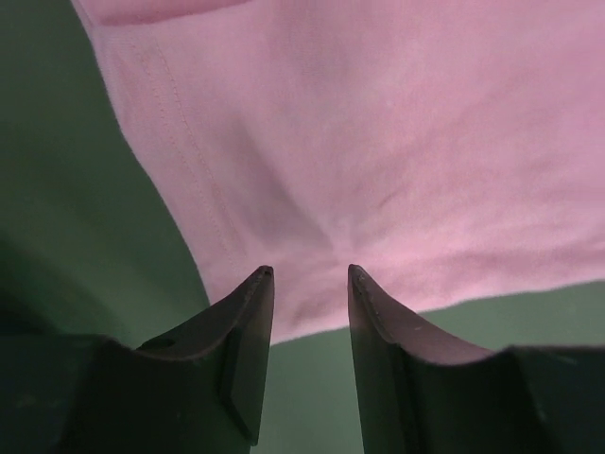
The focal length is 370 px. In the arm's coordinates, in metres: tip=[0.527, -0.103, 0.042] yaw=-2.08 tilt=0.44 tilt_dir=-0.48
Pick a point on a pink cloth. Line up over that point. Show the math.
Pink cloth: at (417, 141)
Going straight down, the gripper lands at: (310, 258)
Error right in the picture ≈ 0.040 m
Error up in the picture ≈ 0.051 m
Picture right, in the arm's axes = (cos(yaw), sin(yaw)) = (cos(-2.08), sin(-2.08)) = (-0.487, -0.873)
Picture up, in the arm's axes = (-sin(yaw), cos(yaw)) = (0.873, -0.487)
Move = error right * picture right + error up * picture up = 0.040 * (-0.487, -0.873) + 0.051 * (0.873, -0.487) = (0.025, -0.060) m
Goal = tip + move = (0.527, -0.103) + (0.025, -0.060) = (0.552, -0.163) m
Length of the move = sqrt(0.025^2 + (-0.060)^2) = 0.065 m
Already lined up (within 0.02 m)? 0.065 >= 0.02, so no
